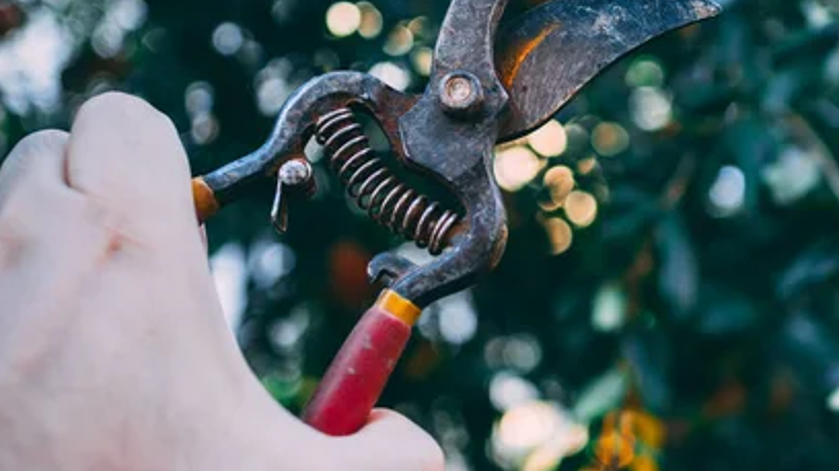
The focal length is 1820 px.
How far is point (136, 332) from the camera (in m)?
0.403
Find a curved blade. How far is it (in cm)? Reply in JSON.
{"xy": [580, 44], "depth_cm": 47.0}
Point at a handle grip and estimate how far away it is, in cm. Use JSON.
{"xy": [362, 367], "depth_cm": 42.2}
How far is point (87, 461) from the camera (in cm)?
39.2
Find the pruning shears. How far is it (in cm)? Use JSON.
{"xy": [449, 134], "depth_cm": 45.5}
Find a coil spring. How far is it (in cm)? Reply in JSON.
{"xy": [381, 186], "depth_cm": 44.5}
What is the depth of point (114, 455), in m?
0.393
